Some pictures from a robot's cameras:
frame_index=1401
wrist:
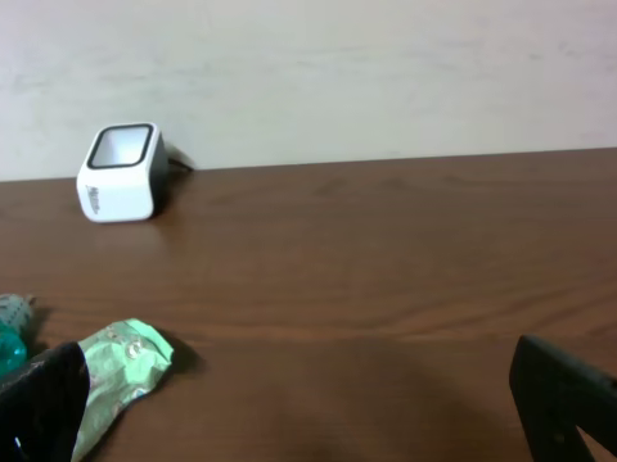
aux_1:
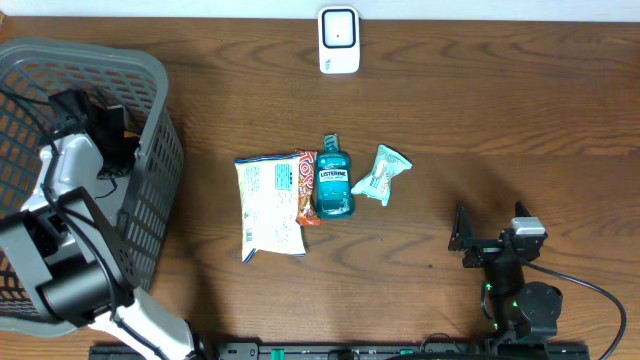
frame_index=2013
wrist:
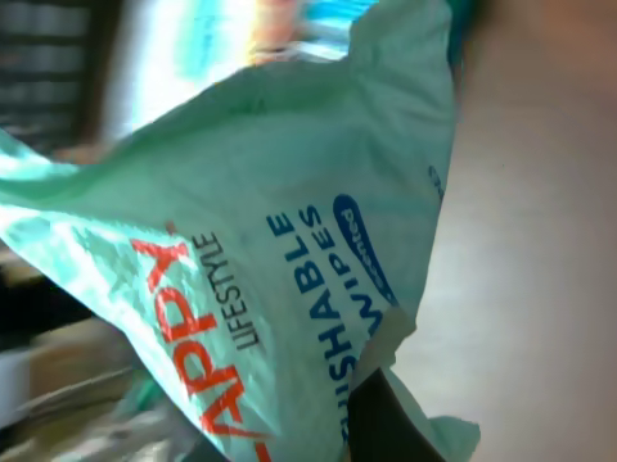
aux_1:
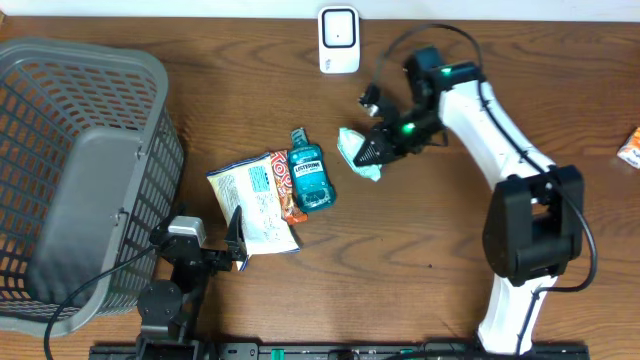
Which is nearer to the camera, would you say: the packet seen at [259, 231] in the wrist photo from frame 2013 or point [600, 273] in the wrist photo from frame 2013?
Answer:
The packet seen at [259, 231] in the wrist photo from frame 2013
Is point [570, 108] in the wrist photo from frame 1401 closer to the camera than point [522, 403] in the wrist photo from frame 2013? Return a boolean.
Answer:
False
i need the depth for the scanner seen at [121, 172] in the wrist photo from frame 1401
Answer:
~0.454 meters
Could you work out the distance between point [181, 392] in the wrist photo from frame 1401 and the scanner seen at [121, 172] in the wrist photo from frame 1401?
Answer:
~0.271 meters
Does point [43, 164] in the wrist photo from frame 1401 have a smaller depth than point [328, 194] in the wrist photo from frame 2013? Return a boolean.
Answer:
False
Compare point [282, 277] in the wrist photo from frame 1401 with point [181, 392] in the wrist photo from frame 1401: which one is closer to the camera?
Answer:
Point [181, 392] in the wrist photo from frame 1401
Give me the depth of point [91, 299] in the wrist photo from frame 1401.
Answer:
~0.371 meters
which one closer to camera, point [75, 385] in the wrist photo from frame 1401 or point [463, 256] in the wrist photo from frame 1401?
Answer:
Point [75, 385] in the wrist photo from frame 1401
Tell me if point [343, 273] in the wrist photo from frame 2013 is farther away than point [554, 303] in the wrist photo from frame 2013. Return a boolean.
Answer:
False
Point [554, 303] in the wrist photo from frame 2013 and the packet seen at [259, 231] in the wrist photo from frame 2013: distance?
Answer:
~0.149 meters
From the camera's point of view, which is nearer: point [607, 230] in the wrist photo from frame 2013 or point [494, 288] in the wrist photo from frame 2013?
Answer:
Point [607, 230] in the wrist photo from frame 2013
